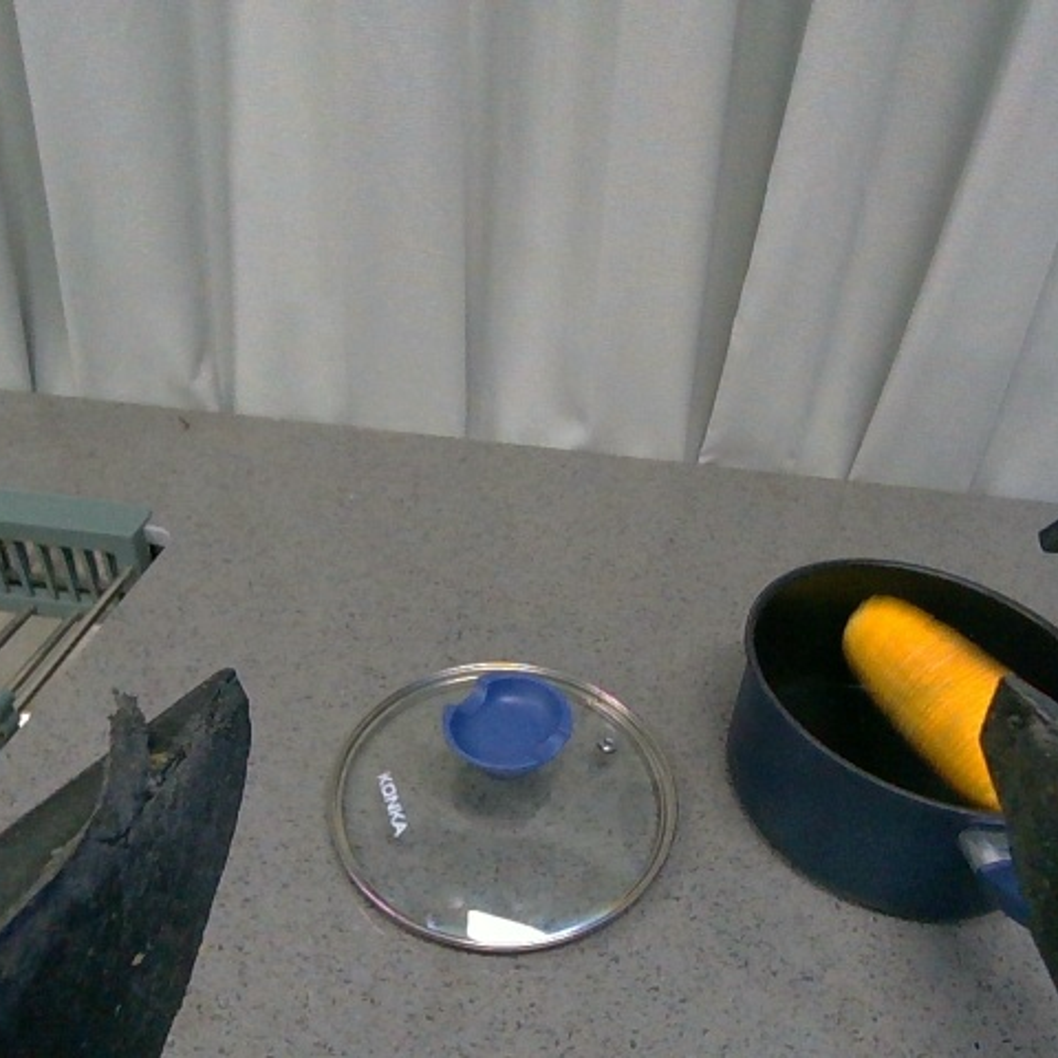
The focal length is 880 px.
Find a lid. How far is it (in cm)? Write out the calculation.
Location: (488, 854)
Opposite edges: (331, 807), (675, 807)
Size in pixels = 675 − 331 = 344 px
True size ≈ 16.7 cm
Distance = focal length × true size / size in pixels = 880 × 16.7 / 344 = 42.7 cm
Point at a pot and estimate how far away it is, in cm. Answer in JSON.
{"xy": [834, 787], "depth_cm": 36.9}
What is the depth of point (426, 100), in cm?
60.2
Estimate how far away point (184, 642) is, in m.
0.52
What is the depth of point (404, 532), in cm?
63.0
